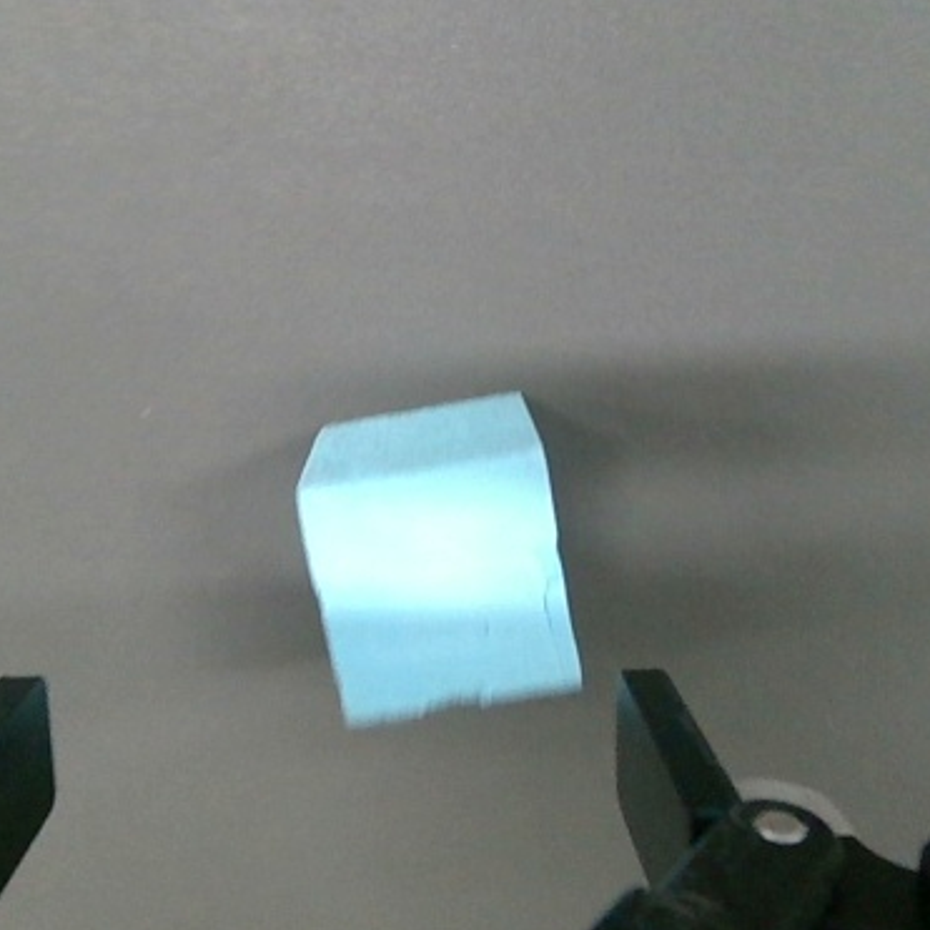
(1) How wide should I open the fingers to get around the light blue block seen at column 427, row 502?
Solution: ~5.5 centimetres
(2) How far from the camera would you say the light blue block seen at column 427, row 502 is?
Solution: ~21.7 centimetres
